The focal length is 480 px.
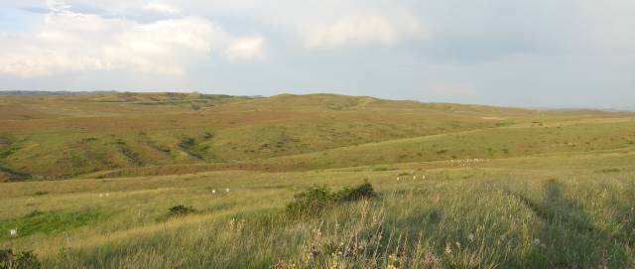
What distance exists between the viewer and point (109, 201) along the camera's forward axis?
23.4 meters

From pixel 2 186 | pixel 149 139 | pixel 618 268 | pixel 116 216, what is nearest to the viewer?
pixel 618 268

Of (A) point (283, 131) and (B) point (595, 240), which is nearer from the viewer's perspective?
(B) point (595, 240)

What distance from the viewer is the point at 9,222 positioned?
20609 mm

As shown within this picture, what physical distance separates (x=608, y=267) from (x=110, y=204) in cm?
2109

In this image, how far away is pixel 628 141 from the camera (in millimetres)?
60500

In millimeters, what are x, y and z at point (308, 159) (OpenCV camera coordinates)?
(-1081, 2845, 55031)

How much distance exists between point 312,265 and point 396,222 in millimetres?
2850

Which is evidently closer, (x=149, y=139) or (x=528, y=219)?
(x=528, y=219)

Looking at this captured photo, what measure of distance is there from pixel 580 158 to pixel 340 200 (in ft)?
120

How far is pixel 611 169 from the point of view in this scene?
30672mm

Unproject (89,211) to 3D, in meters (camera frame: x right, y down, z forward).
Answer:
(-9.95, 3.38, 20.97)

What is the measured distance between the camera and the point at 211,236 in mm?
6113

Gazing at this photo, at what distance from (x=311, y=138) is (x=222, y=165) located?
2655cm

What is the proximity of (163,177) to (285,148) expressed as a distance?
31244 mm

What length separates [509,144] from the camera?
200ft

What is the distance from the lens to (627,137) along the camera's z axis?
62.3m

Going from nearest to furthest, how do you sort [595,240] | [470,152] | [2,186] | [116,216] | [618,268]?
[618,268], [595,240], [116,216], [2,186], [470,152]

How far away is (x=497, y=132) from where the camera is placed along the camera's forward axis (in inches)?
2667

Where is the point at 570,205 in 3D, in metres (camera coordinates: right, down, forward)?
(5.05, 1.43, 9.59)

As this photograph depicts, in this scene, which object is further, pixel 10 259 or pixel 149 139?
pixel 149 139

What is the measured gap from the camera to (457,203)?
28.0 feet

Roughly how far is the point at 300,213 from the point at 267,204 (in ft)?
10.5
